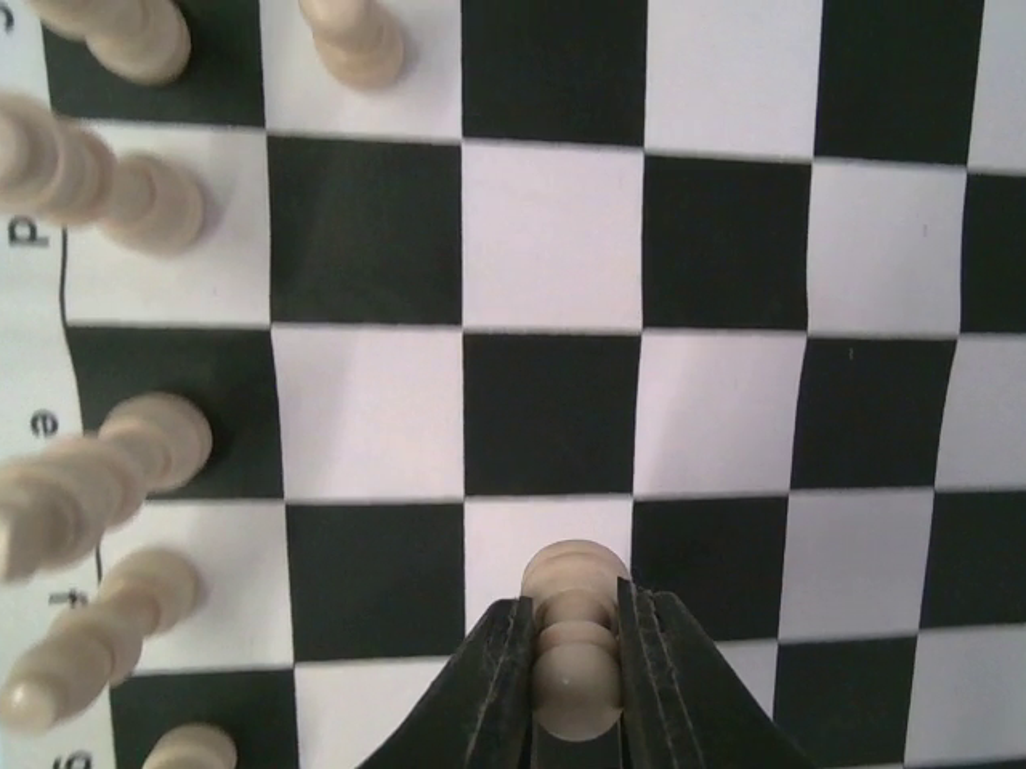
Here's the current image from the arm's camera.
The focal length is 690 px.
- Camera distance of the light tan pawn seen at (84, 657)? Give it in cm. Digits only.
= 11.0
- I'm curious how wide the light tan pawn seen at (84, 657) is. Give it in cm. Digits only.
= 1.5
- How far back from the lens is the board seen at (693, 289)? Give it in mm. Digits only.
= 147
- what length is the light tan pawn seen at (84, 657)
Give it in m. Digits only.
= 0.041
